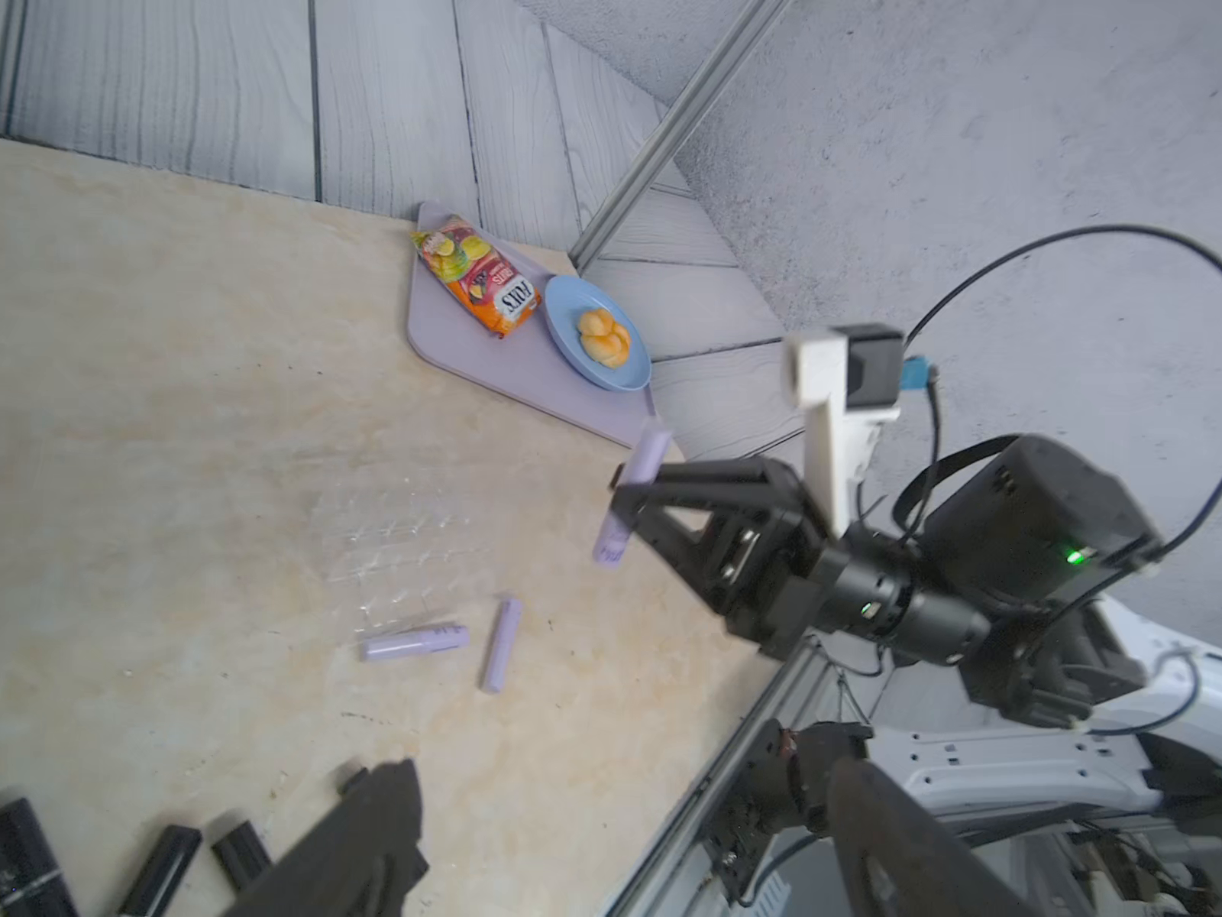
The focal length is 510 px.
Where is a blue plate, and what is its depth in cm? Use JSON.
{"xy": [573, 297], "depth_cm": 75.9}
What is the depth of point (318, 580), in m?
0.38
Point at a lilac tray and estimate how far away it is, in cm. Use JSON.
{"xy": [518, 367], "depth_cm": 62.6}
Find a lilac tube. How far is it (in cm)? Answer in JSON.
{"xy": [436, 638], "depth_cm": 40.8}
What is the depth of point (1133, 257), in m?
0.53
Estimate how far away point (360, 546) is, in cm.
40.5
